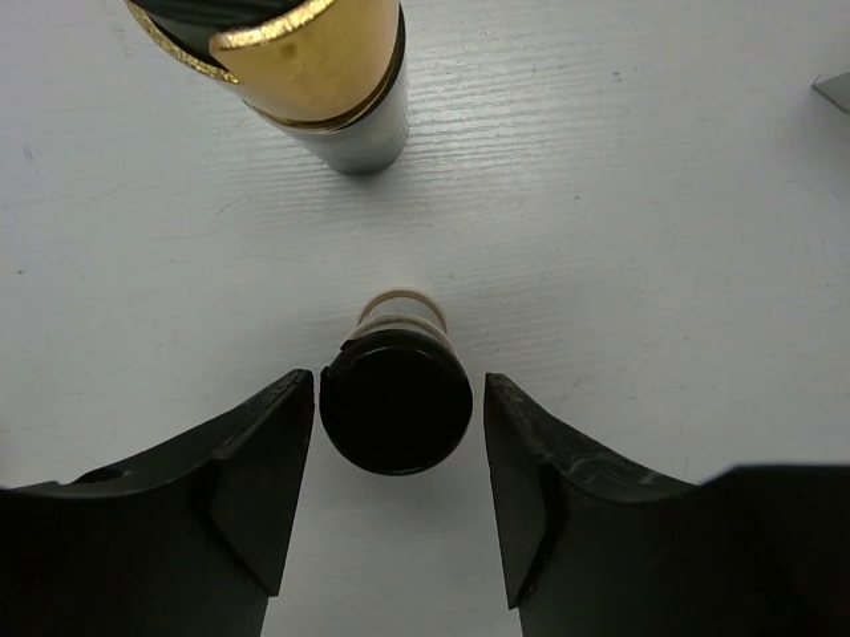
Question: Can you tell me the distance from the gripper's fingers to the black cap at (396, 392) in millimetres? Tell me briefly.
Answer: roughly 13 millimeters

